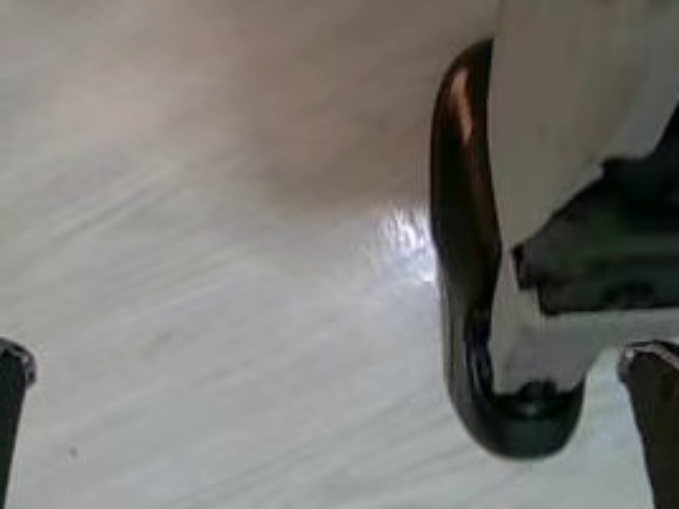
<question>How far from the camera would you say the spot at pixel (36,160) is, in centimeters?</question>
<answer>Approximately 46.9 cm</answer>
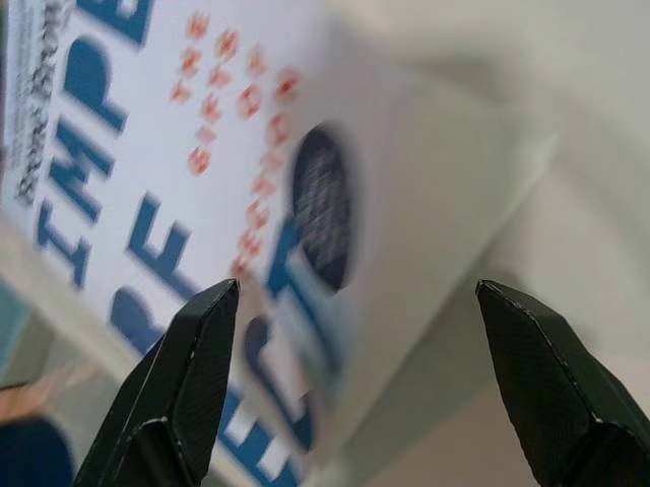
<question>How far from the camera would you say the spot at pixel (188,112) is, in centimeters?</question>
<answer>Approximately 12.5 cm</answer>
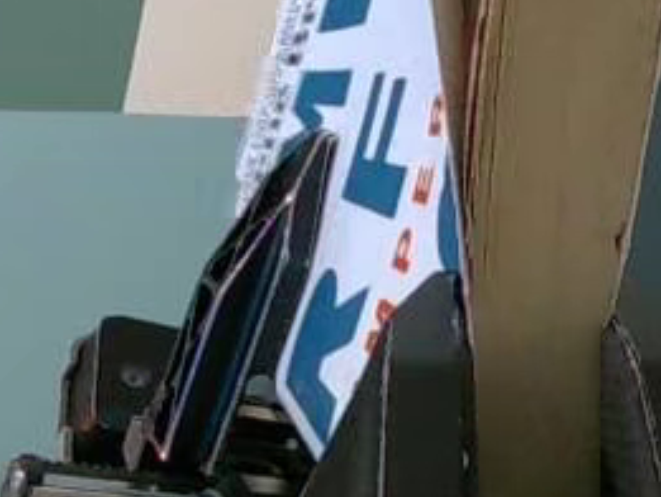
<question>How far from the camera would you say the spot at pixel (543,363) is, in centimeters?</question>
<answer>Approximately 8.9 cm</answer>
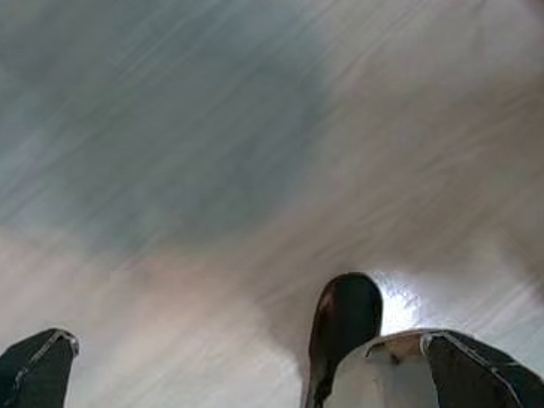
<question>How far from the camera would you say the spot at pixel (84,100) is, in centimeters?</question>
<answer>Approximately 59.0 cm</answer>
